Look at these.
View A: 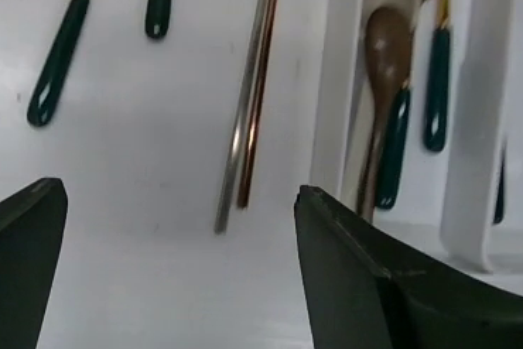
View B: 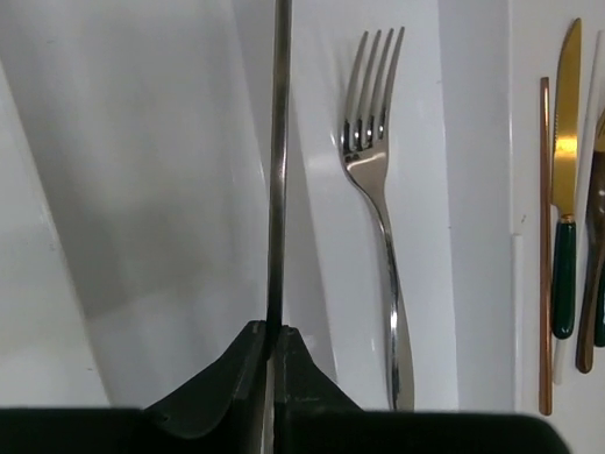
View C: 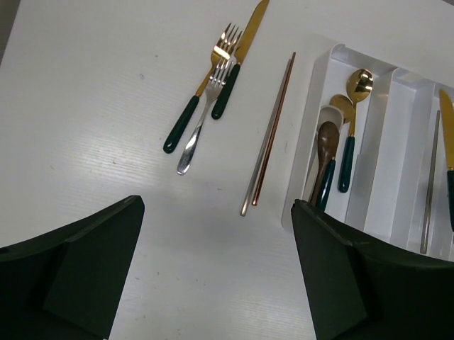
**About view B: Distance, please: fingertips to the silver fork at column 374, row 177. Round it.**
Roughly 0.09 m.

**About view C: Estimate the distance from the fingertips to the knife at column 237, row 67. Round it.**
roughly 0.28 m

